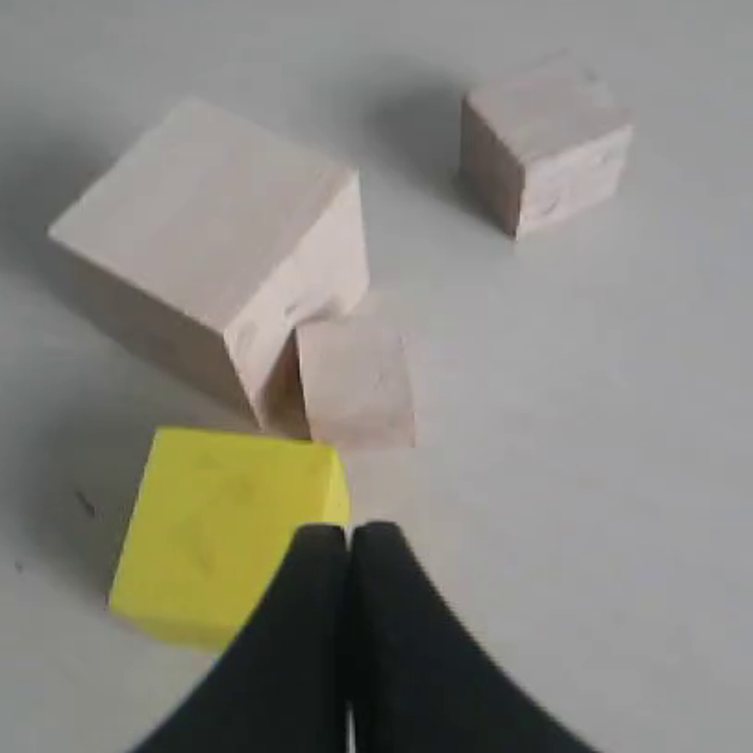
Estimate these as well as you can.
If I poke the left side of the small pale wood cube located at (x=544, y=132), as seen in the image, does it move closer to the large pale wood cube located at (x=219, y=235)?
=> No.
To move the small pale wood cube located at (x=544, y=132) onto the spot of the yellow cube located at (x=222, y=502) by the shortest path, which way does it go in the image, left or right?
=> Left.
